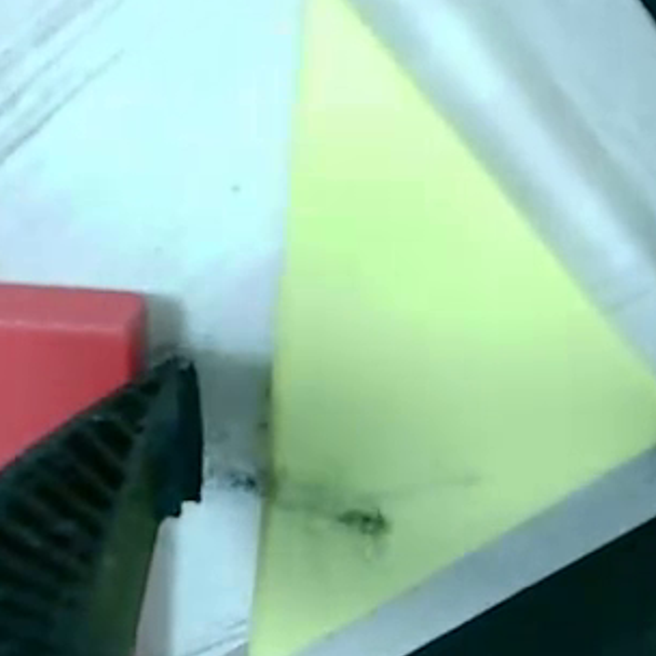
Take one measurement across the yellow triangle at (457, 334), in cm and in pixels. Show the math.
Real size ≈ 4.7 cm
Edges: (277, 321), (630, 348)
Apparent size = sqrt((630 - 277)^2 + (348 - 321)^2) = 354 px
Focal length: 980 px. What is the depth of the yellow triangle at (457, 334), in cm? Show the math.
Distance from the camera = focal length * real size / apparent size = 980 * 4.7 / 354 = 13.0 cm
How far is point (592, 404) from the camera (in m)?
0.134
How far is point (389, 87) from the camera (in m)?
0.113
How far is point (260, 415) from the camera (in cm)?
13.9
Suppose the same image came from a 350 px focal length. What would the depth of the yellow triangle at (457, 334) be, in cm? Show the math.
Distance from the camera = focal length * real size / apparent size = 350 * 4.7 / 354 = 4.6 cm
